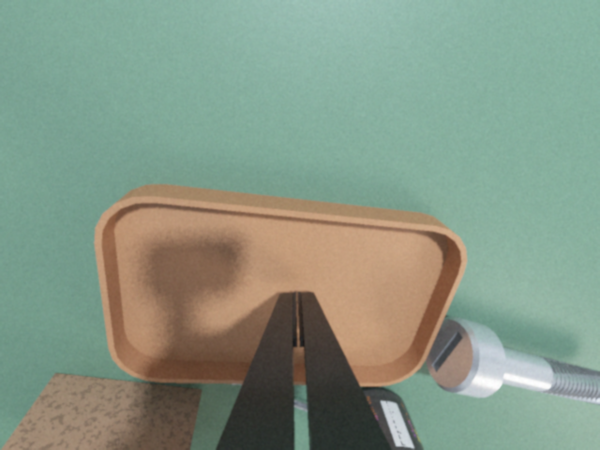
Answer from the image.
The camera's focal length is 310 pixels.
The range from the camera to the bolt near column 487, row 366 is fifteen centimetres.
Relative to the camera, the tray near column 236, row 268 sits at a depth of fifteen centimetres.
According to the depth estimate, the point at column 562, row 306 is nineteen centimetres from the camera.
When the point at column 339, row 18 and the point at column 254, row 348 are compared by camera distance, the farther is the point at column 254, row 348.
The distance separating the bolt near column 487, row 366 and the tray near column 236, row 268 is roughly thirteen centimetres.
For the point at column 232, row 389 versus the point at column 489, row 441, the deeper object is the point at column 489, row 441.
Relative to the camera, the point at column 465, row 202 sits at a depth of fifteen centimetres.
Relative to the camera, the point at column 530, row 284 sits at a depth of eighteen centimetres.
